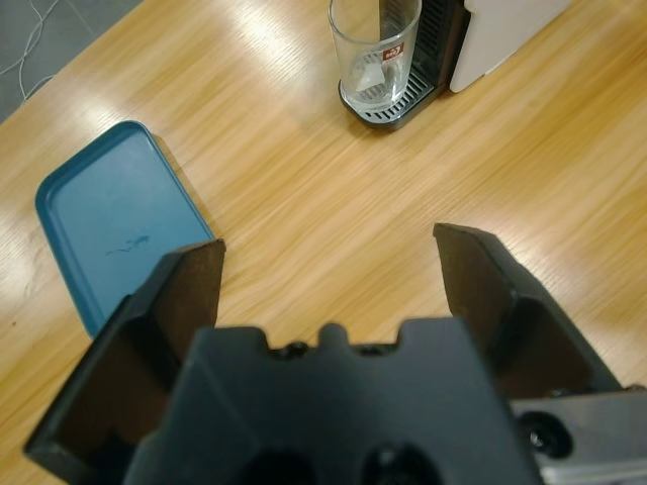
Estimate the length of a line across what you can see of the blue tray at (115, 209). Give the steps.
Real span ≈ 17.0 cm
Opposite edges: (59, 265), (175, 175)
Span in pixels = √((175 - 59)² + (265 - 175)²) = 147 px
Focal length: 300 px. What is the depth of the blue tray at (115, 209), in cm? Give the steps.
Distance = focal length × real span / span in pixels = 300 × 17.0 / 147 = 34.7 cm
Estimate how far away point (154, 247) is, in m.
0.343
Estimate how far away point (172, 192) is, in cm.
35.1
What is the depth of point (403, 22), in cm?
26.5
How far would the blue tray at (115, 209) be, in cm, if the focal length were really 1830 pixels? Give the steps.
Distance = focal length × real span / span in pixels = 1830 × 17.0 / 147 = 211.6 cm
